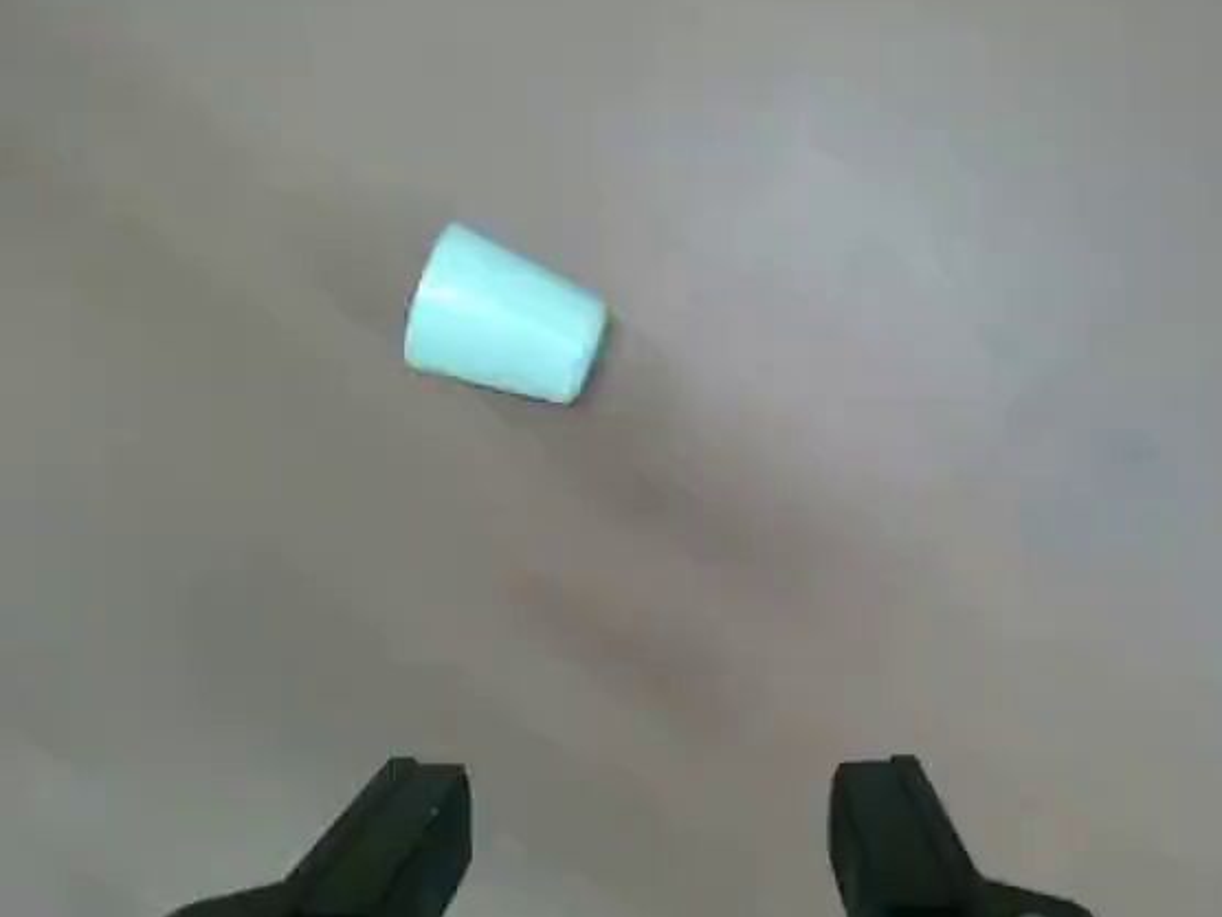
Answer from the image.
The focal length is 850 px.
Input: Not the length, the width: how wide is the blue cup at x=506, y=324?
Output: approx. 8.7 centimeters
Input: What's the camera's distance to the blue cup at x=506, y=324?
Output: approx. 40.5 centimeters
